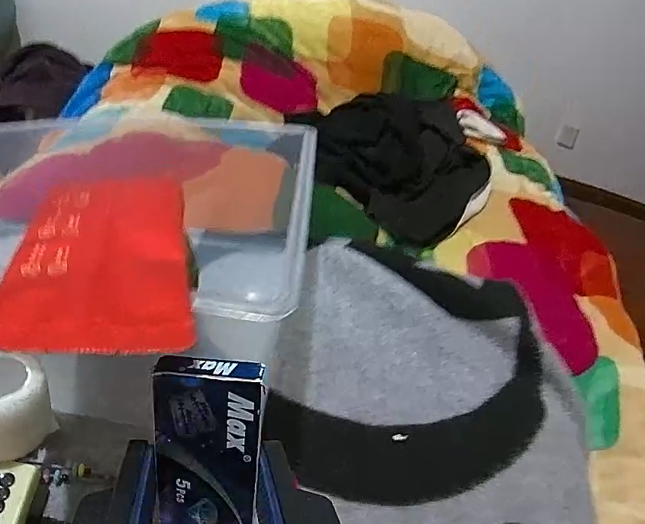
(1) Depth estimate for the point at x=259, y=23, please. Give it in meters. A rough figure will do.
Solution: 0.79 m
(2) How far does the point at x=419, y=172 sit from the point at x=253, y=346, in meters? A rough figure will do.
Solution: 0.55 m
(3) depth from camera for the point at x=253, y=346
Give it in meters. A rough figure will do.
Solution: 0.14 m
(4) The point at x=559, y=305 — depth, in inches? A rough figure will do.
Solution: 18 in
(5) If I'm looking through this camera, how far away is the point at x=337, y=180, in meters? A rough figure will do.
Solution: 0.57 m
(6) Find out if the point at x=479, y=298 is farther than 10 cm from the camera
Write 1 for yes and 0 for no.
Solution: 1
